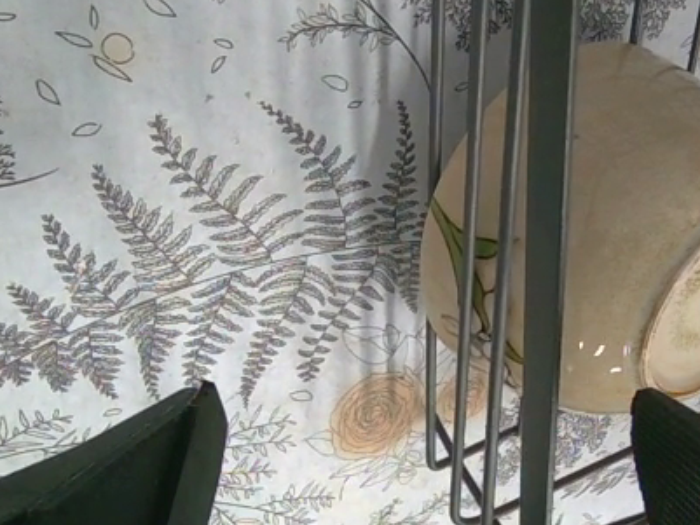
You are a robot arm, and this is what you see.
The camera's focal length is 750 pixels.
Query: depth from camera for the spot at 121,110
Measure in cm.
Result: 19.7
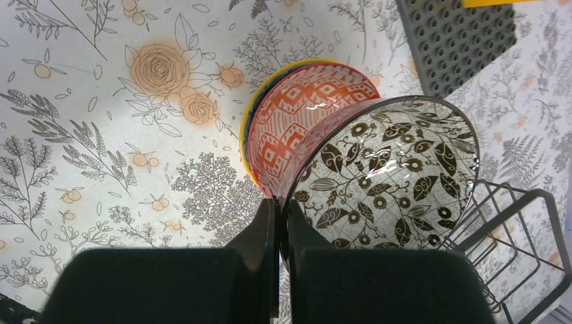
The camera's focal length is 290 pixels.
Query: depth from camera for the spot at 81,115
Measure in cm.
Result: 22.1
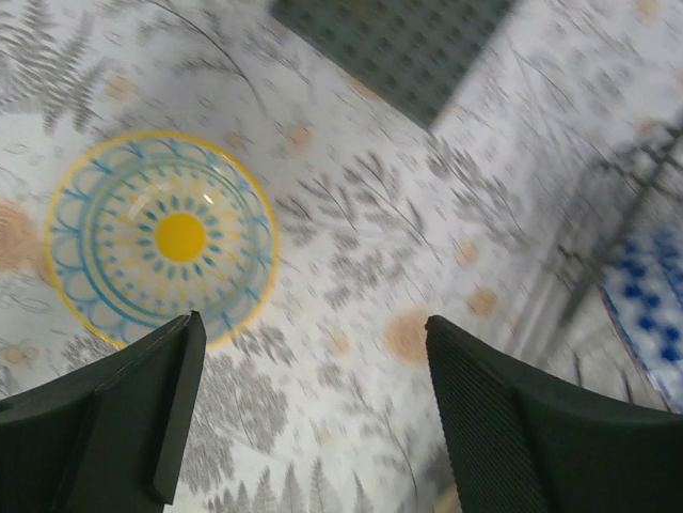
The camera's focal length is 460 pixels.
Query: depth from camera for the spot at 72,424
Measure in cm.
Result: 6.8
